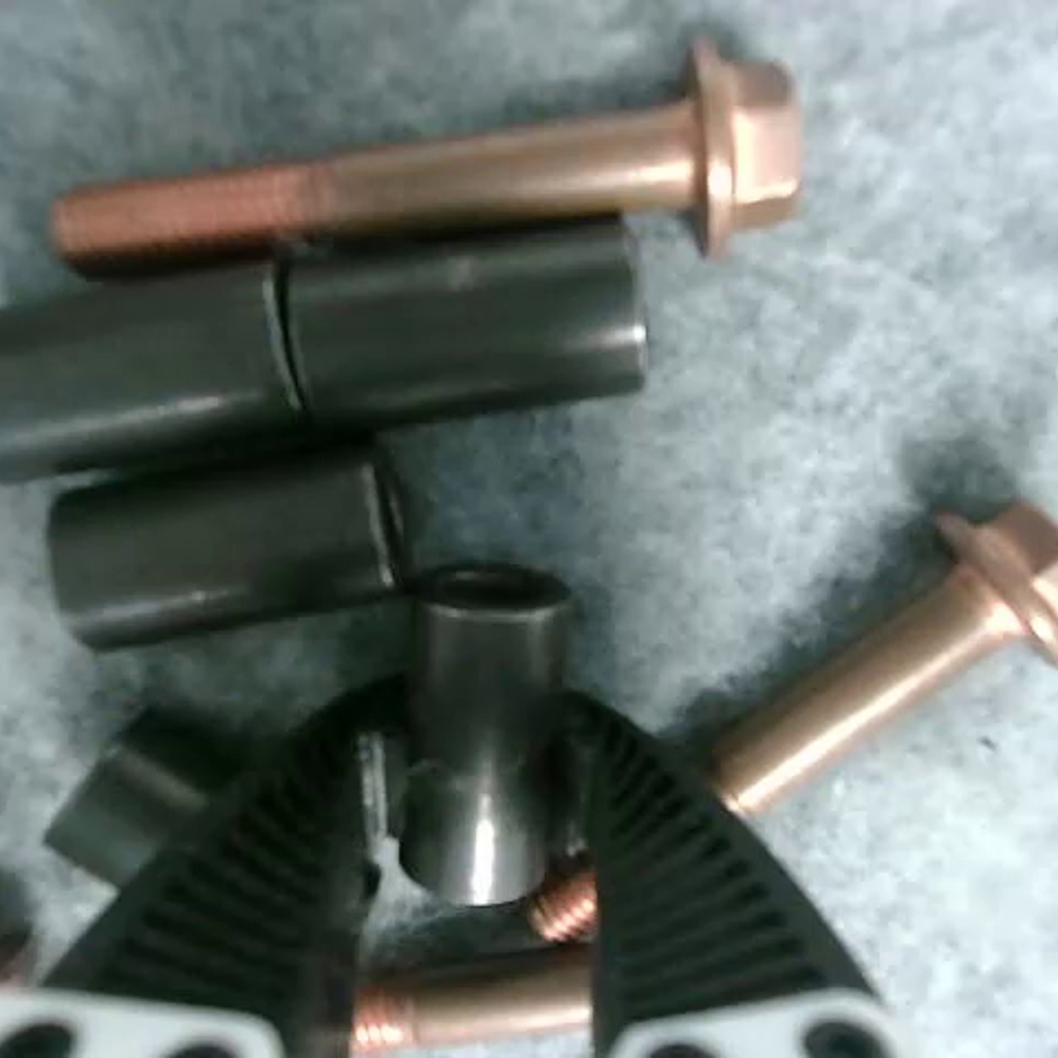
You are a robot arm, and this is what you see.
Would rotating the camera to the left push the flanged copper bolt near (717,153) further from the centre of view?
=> yes
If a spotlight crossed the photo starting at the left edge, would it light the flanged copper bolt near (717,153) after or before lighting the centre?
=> after
